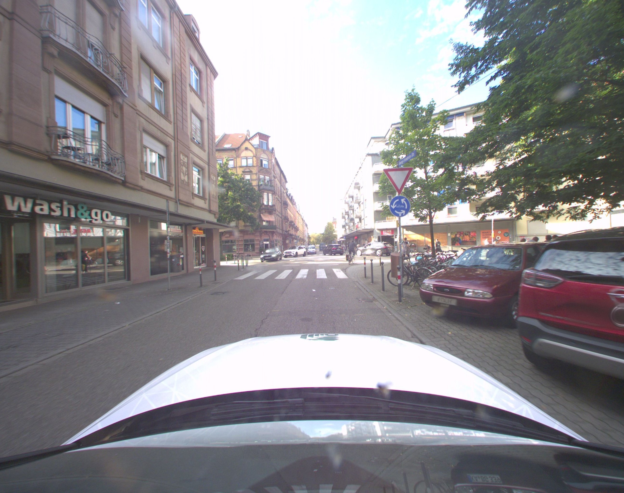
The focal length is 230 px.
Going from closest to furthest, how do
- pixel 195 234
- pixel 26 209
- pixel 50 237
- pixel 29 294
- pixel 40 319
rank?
pixel 40 319 → pixel 26 209 → pixel 29 294 → pixel 50 237 → pixel 195 234

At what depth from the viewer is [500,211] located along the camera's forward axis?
957 cm

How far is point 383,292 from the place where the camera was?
703 cm

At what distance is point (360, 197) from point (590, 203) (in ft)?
119

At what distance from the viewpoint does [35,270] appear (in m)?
7.98

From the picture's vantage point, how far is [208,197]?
17131mm

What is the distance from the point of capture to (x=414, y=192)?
14466mm

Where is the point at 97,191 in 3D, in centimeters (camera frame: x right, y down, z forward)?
(-804, -196, 858)

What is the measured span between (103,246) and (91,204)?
3.58 metres

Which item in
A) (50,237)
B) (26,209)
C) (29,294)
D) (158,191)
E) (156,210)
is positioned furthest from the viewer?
(158,191)

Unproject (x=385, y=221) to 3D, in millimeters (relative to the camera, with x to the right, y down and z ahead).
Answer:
(10321, -3523, 34755)

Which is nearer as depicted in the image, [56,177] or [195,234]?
[56,177]

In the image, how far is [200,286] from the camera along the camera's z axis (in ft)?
29.6

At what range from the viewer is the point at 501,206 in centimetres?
868

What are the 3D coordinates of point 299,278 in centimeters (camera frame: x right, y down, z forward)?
(-79, 154, 1092)

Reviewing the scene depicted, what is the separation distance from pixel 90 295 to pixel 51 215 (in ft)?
8.86

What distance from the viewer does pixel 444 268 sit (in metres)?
5.34

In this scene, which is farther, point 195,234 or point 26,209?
point 195,234

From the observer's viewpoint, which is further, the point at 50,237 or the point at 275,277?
the point at 275,277

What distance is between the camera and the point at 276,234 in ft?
146

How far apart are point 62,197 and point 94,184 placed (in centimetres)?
215

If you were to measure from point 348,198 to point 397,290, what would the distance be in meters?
54.9

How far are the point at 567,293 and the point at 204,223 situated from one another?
1501 centimetres
